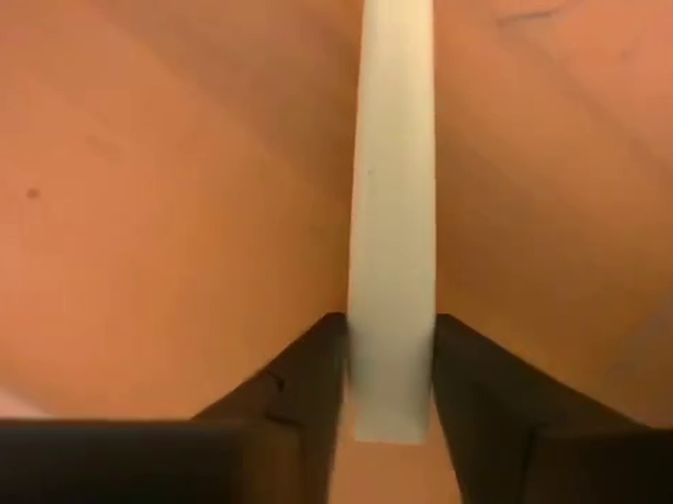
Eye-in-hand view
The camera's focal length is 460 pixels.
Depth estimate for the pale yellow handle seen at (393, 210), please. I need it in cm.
9.0 centimetres
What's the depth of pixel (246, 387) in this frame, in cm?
6.8 centimetres
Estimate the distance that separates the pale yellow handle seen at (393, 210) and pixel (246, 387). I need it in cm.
4.4 centimetres
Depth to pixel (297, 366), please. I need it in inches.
3.0 inches
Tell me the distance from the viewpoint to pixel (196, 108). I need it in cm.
10.2 centimetres
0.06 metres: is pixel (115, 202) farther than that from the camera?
yep
